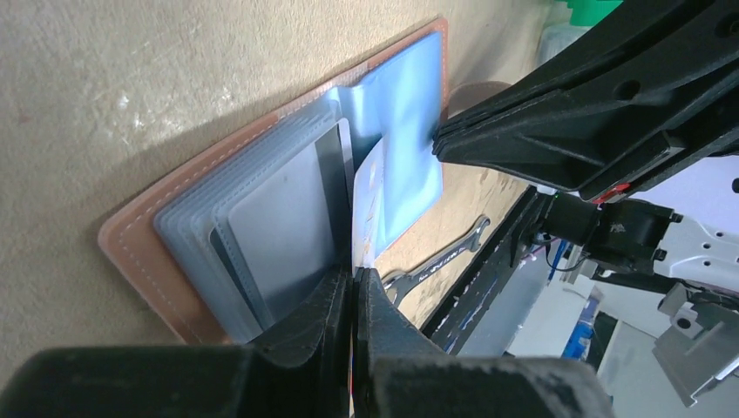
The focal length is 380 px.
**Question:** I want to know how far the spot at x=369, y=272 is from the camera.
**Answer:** Approx. 129 millimetres.

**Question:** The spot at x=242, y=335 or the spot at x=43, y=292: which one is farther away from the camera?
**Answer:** The spot at x=242, y=335.

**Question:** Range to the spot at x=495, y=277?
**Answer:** Approx. 466 millimetres.

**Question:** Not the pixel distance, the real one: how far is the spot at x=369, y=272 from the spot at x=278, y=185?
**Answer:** Approx. 44 millimetres.

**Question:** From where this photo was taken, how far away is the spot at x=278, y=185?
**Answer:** Approx. 106 millimetres.

